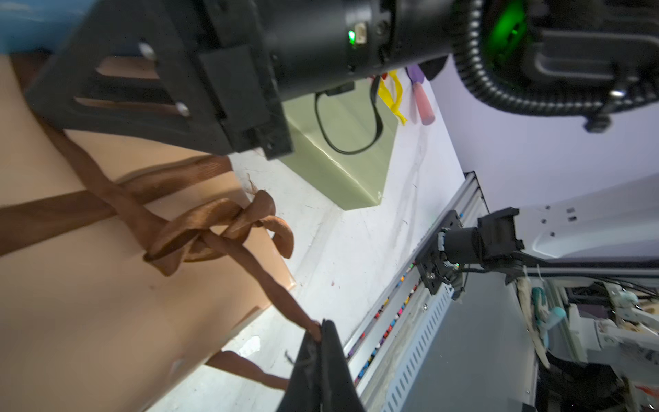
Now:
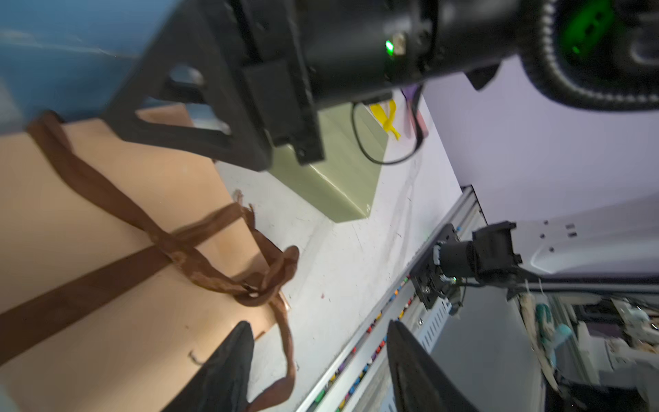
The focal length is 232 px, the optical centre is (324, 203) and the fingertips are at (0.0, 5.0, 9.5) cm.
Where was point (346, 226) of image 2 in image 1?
[354, 214]
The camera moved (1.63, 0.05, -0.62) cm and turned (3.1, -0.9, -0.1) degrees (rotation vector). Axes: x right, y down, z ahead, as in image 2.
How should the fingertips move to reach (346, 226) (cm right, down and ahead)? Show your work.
Match in image 1: (354, 214)
Lens distortion: small
With the camera's turn undone = (354, 214) rotated by (-3.1, 0.9, 0.1) degrees = (358, 227)
Shift in x = 358 - 346 = 12 px
Pixels from centre = 358 - 324 = 34 px
Depth = (focal length * move right - pixels from centre * move ahead) / shift = (232 * 1.63 - 34 * (-0.62)) / 12 = (378.16 - (-21.08)) / 12 = 399.24 / 12 = 33.3 cm
Right of the camera = (x - centre x) * depth / focal length = (346 - 324) * 33.3 / 232 = 3.2 cm
Down from the camera = (y - centre y) * depth / focal length = (226 - 203) * 33.3 / 232 = 3.3 cm
From the fingertips = (right, down, depth) - fingertips = (3.2, 3.3, 33.3) - (0.0, 5.0, 9.5) = (3.2, -1.7, 23.8) cm
Between the fingers? no
